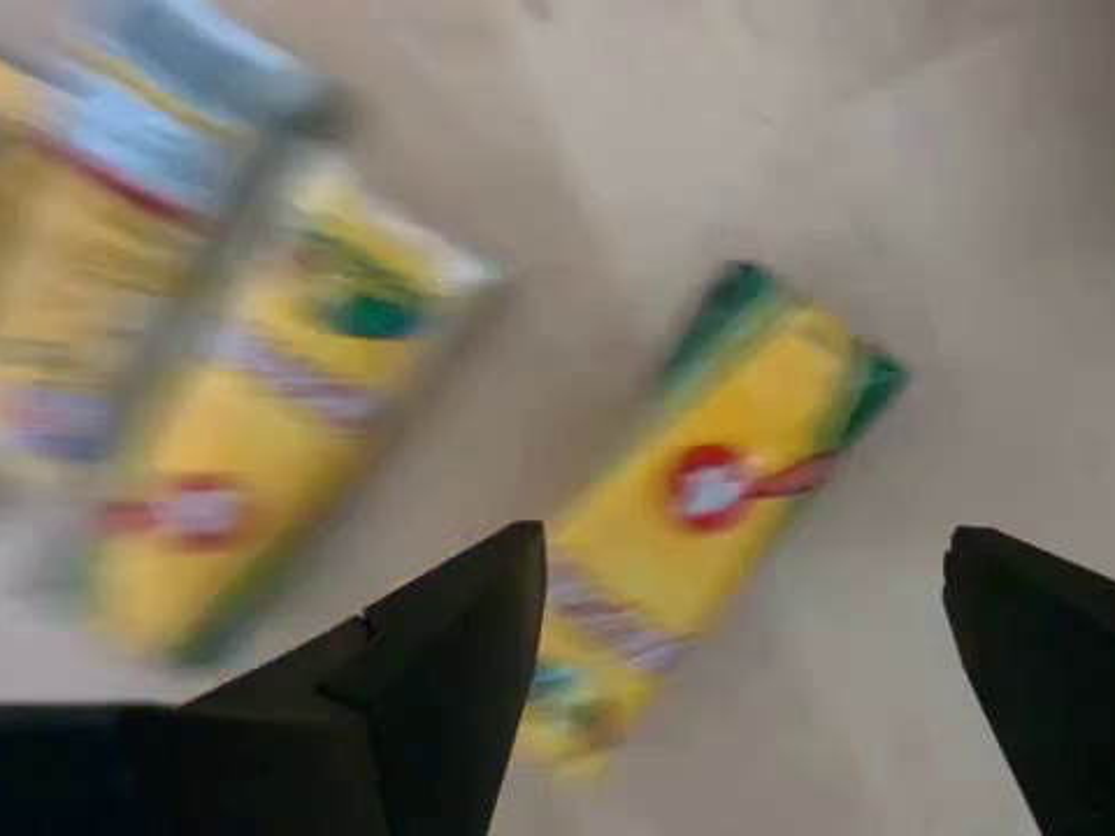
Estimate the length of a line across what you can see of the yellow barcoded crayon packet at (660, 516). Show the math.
True size ≈ 3.0 cm
Edge pixels: (604, 472), (741, 580)
Size in the image = sqrt((741 - 604)^2 + (580 - 472)^2) = 174 px
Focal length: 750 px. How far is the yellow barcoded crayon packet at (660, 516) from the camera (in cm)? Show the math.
Depth = focal length * true size / size in the image = 750 * 3.0 / 174 = 12.9 cm
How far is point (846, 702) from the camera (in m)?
0.15
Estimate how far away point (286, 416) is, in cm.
12.4
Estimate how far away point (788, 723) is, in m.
0.15
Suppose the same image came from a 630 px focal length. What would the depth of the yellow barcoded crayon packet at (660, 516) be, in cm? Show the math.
Depth = focal length * true size / size in the image = 630 * 3.0 / 174 = 10.9 cm
